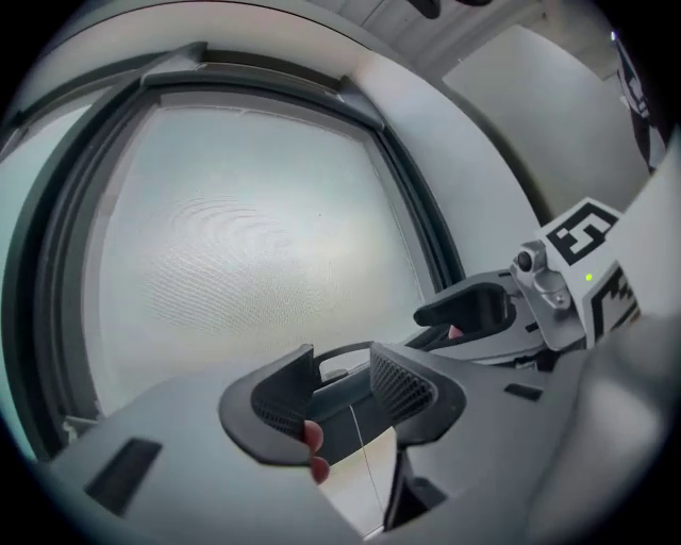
Is the spot at (317, 168) further away from the camera than the spot at (225, 205)?

yes

Is the spot at (367, 394) farther from the camera than the spot at (361, 353)?

no

Guess how far the spot at (197, 197) is from the lens.

22.0 centimeters

Would you say the spot at (299, 335) sits under 16 centimeters away from the camera?

no

What's the camera's distance to the spot at (203, 315)?

18.8 centimeters

Judging from the image, how far is the spot at (203, 315) from the spot at (361, 353)?

26.4 centimeters

